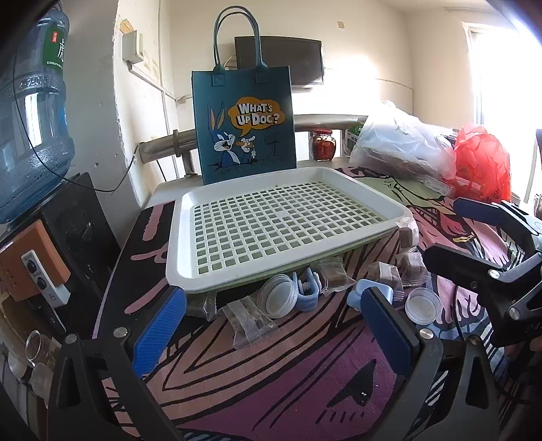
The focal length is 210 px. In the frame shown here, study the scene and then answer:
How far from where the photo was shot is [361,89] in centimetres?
158.7

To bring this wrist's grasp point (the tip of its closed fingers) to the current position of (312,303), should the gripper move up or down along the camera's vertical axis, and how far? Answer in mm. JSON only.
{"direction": "down", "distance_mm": 32}

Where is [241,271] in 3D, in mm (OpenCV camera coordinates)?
(-27, 39, 178)

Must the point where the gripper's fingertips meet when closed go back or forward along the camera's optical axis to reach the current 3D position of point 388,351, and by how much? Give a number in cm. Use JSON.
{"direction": "back", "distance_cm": 5.9}

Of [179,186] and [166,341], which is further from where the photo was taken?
[179,186]

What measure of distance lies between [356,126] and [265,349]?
0.681 meters

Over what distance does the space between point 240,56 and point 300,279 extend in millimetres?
1630

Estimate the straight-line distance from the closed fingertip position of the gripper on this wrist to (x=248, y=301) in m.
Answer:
0.054

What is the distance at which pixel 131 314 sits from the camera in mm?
172

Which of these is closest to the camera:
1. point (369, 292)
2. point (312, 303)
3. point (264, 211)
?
point (369, 292)

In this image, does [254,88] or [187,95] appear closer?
[254,88]

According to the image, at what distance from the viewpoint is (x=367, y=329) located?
0.154 m

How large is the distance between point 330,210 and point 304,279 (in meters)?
0.152

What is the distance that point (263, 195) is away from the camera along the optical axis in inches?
14.90

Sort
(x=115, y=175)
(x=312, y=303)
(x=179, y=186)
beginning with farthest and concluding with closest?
(x=179, y=186) → (x=115, y=175) → (x=312, y=303)

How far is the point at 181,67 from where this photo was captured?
1.109 metres

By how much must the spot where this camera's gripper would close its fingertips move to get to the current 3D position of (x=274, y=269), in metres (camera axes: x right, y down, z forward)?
(0.003, 0.003, 0.053)

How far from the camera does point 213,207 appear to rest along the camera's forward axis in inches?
13.97

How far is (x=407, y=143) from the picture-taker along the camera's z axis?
0.444 metres

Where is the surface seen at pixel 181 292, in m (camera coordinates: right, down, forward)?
(-0.050, 0.036, 0.103)

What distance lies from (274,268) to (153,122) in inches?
30.70

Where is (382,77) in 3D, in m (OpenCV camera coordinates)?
(1.184, -1.619, 1.569)

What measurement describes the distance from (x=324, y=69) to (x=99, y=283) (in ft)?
6.429

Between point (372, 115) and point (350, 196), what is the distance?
0.295 m

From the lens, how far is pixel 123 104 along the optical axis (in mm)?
345

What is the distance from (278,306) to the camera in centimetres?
18.1

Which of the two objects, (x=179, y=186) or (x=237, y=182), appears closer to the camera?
(x=237, y=182)
